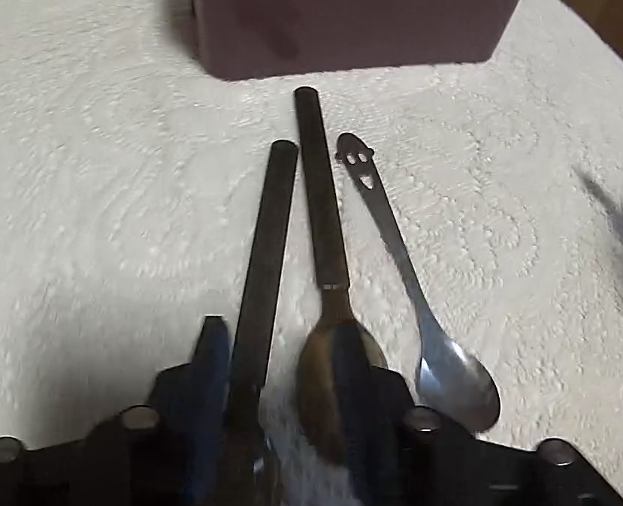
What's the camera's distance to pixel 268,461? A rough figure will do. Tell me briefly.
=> I'd estimate 14 centimetres.
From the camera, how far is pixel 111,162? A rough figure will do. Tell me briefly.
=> Around 18 centimetres.
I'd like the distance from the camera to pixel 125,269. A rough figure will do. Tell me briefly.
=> About 16 centimetres from the camera.
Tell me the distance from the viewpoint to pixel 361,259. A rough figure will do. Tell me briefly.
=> About 18 centimetres.
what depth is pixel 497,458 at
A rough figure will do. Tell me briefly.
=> 7 centimetres.
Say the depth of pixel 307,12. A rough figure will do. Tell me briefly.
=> 19 centimetres.
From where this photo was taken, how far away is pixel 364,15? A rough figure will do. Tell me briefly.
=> Roughly 20 centimetres from the viewpoint.
